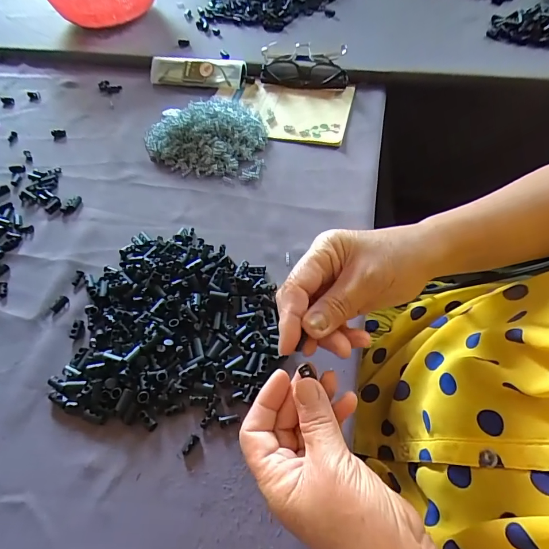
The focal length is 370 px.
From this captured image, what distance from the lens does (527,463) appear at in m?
0.239

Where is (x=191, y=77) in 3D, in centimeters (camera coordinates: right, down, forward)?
(-13.3, -31.7, 59.5)

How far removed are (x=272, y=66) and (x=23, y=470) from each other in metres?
0.579

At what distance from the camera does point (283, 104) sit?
1.830 feet

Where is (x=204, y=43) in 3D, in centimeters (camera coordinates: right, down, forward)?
(-12.1, -39.8, 63.8)

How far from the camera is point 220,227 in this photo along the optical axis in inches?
16.91

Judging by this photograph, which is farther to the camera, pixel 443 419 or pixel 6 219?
pixel 6 219

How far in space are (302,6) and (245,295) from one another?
62.0cm

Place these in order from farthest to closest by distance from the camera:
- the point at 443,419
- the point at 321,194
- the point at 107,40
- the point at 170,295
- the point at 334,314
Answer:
the point at 107,40 → the point at 321,194 → the point at 170,295 → the point at 443,419 → the point at 334,314

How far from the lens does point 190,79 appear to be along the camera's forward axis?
0.598 meters

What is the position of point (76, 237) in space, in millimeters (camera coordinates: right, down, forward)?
(-232, -43, 434)

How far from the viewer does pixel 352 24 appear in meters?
0.691

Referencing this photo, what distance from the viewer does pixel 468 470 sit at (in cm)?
26.9

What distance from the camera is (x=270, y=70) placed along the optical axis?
567mm

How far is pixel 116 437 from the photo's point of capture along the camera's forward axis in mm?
308

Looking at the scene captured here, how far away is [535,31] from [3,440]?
0.862m

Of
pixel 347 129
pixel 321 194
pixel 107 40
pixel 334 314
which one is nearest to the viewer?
pixel 334 314

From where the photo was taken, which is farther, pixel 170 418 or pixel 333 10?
pixel 333 10

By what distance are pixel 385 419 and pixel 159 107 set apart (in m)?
0.536

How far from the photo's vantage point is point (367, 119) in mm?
524

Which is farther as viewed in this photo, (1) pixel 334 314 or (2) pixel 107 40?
(2) pixel 107 40

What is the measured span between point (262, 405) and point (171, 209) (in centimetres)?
28.7

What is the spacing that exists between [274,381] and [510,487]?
169mm
